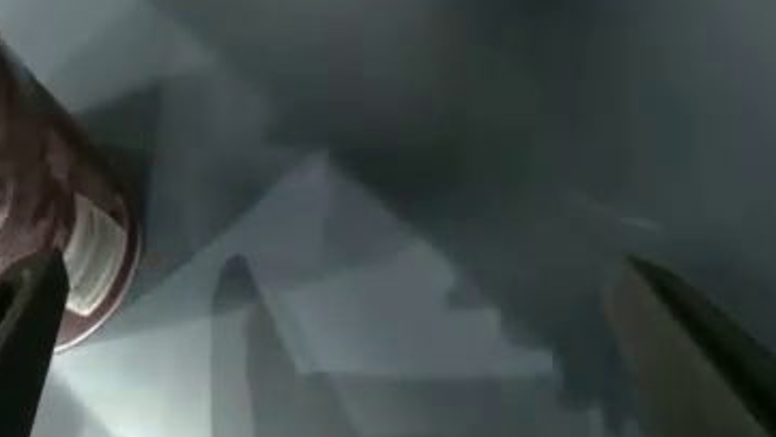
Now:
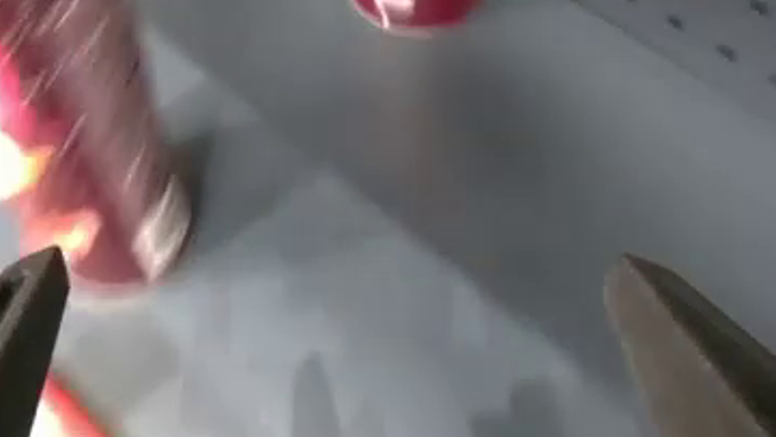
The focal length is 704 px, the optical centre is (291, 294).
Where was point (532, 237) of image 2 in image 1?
[604, 235]
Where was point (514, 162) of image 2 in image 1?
[582, 112]
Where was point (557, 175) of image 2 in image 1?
[646, 133]
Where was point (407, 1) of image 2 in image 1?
out of view
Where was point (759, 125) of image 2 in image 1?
out of view
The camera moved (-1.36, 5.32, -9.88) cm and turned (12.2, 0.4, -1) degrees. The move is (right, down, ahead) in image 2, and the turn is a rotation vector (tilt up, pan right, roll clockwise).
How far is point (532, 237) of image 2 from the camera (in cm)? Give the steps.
In image 1: (604, 235)
Lens distortion: small
With the camera's turn undone = (604, 235) rotated by (-12.2, -0.4, 1) degrees = (600, 391)
Parallax in y = 391 − 237 = 154 px
Pixels from centre = 391 − 294 = 97 px
Depth = (focal length × move down − pixels from centre × move ahead) / parallax = (704 × 5.32 − 97 × (-9.88)) / 154 = (3745.28 − (-958.36)) / 154 = 4703.64 / 154 = 30.5 cm
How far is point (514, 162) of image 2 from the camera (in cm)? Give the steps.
In image 1: (582, 112)
Lens distortion: small
With the camera's turn undone = (582, 112) rotated by (-12.2, -0.4, 1) degrees = (569, 271)
Parallax in y = 271 − 162 = 109 px
Pixels from centre = 271 − 294 = -23 px
Depth = (focal length × move down − pixels from centre × move ahead) / parallax = (704 × 5.32 − (-23) × (-9.88)) / 109 = (3745.28 − 227.24) / 109 = 3518.04 / 109 = 32.3 cm
